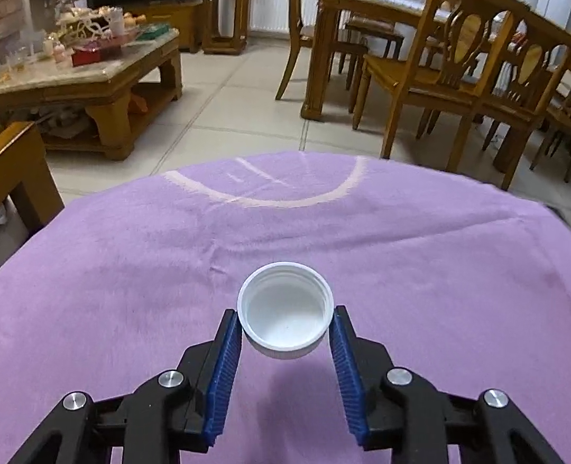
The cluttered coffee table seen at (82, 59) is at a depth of 1.185 metres.
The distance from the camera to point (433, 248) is 0.203 metres.
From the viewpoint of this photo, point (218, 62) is 2.451 metres away.
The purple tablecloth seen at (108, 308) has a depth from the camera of 0.150 metres.
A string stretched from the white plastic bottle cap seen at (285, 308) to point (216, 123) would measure 1.768 metres.
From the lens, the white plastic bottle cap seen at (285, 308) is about 0.129 metres away.
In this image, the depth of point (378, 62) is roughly 1.397 metres.
